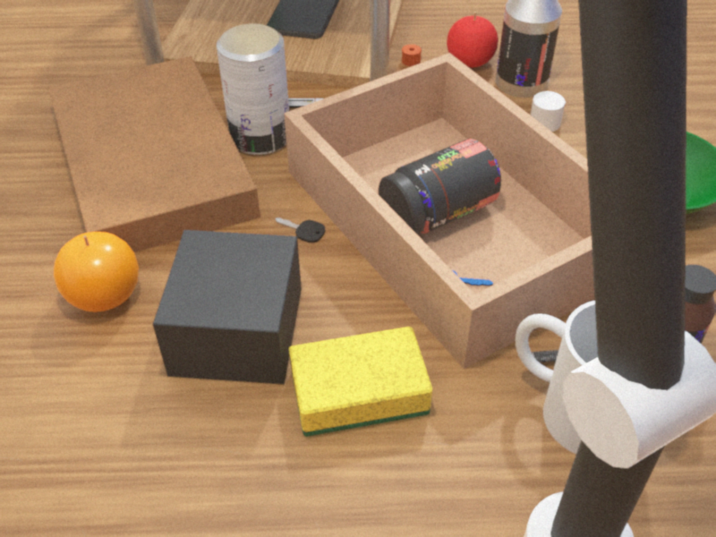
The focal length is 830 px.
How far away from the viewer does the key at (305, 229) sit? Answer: Approximately 804 millimetres
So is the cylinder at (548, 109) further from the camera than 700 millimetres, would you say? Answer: Yes
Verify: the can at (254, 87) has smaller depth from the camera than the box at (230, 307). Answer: No
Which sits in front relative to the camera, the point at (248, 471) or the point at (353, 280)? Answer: The point at (248, 471)
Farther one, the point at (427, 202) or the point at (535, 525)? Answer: The point at (427, 202)
